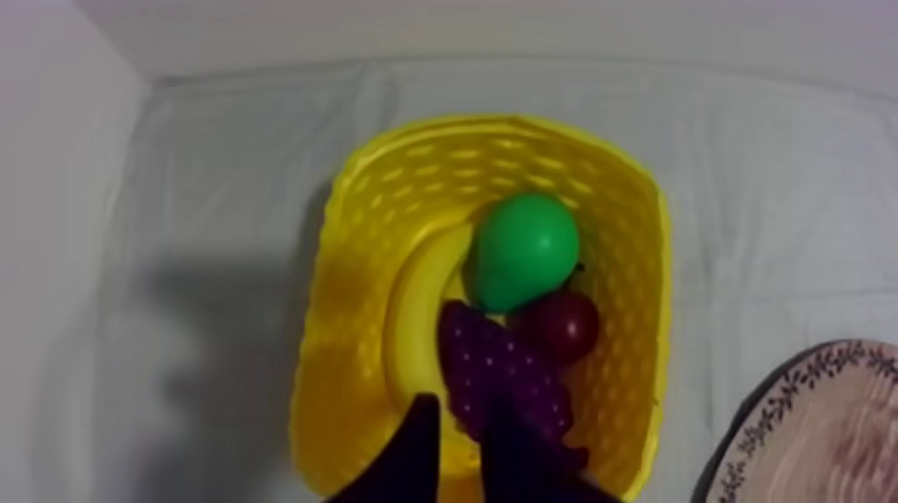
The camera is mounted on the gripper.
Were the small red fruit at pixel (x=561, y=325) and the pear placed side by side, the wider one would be the pear.
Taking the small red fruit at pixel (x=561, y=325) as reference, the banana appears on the left side in the photo.
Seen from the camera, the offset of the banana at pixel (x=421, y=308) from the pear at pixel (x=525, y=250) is 2.5 inches to the left, 1.4 inches down and 0.8 inches forward.
